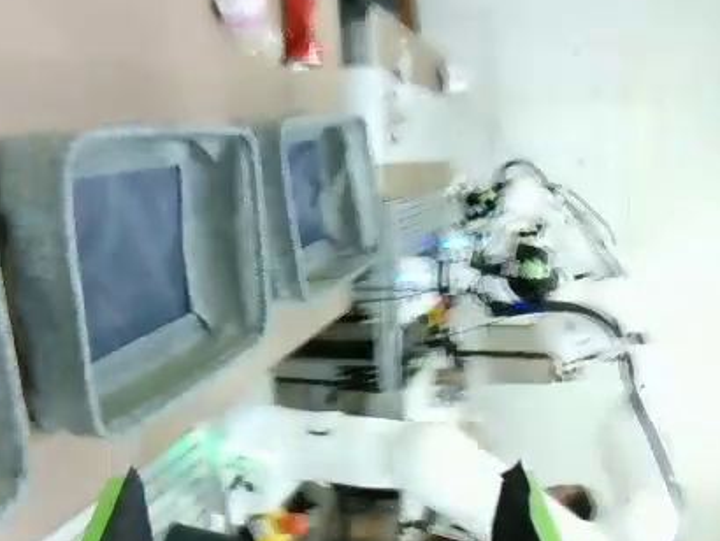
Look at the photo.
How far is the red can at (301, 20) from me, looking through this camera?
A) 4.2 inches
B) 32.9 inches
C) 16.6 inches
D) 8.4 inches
B)
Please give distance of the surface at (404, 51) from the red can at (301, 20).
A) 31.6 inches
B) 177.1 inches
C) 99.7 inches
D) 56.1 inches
D)
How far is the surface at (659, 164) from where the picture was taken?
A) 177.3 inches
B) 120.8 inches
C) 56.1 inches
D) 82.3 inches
B)
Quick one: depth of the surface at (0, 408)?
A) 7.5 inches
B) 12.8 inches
B)
